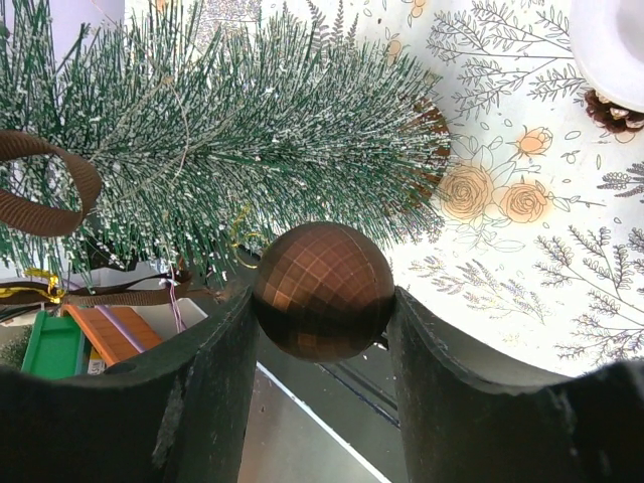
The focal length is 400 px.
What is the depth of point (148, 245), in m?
0.176
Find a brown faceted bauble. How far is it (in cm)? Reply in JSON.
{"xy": [323, 292], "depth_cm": 11.9}
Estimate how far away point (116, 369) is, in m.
0.074
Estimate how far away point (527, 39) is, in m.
0.246
